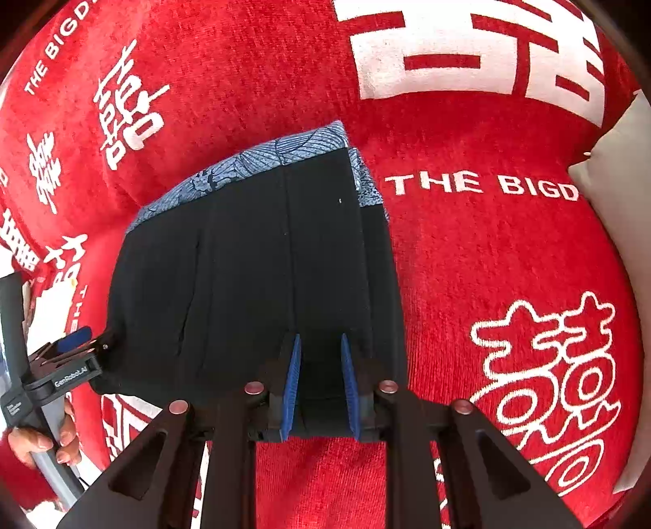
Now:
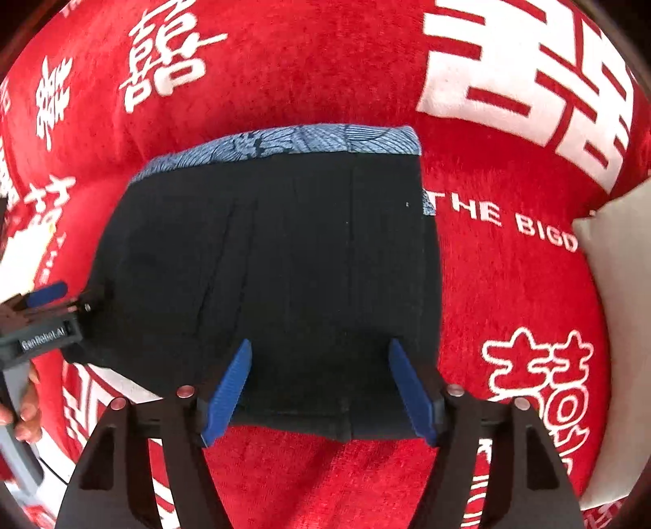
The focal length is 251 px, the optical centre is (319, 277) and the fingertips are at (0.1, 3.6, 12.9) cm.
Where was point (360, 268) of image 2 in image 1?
[299, 274]
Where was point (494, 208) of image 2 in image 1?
[472, 176]
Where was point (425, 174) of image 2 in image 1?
[390, 160]
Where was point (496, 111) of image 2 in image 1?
[444, 72]
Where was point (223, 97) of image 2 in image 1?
[186, 139]
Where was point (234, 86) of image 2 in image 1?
[190, 128]
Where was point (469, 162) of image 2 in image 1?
[435, 134]
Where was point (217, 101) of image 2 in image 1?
[183, 145]
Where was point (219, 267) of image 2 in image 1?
[194, 294]
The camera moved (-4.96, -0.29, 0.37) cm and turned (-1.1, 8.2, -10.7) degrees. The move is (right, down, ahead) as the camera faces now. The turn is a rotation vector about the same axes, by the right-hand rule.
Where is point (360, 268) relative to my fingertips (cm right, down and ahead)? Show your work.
Match in image 1: (299, 274)
Lens distortion: small
With the camera's turn undone = (299, 274) rotated by (1.1, -8.2, 10.7) degrees = (264, 262)
Parallax in x = 264 - 360 = -96 px
Pixels from centre = 264 - 319 = -55 px
Depth = (focal length * move right - pixels from centre * move ahead) / parallax = (251 * (-4.96) - (-55) * 0.37) / (-96) = (-1244.96 - (-20.35)) / (-96) = -1224.61 / (-96) = 12.8 cm
Right of the camera = (x - centre x) * depth / focal length = (360 - 319) * 12.8 / 251 = 2.1 cm
Down from the camera = (y - centre y) * depth / focal length = (268 - 277) * 12.8 / 251 = -0.5 cm
From the fingertips = (right, down, depth) - fingertips = (2.1, -0.5, 12.8) - (0.1, 3.6, 12.9) = (2.0, -4.1, -0.1) cm
Between the fingers? no
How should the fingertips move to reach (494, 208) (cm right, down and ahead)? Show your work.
Match in image 1: (472, 176)
Lens distortion: too large to triangulate
Depth by eye ≈ 20.4 cm
Right of the camera ≈ 18.0 cm
Down from the camera ≈ -7.0 cm
From the fingertips = (right, down, depth) - fingertips = (18.0, -7.0, 20.4) - (0.1, 3.6, 12.9) = (17.9, -10.6, 7.5) cm
Between the fingers? no
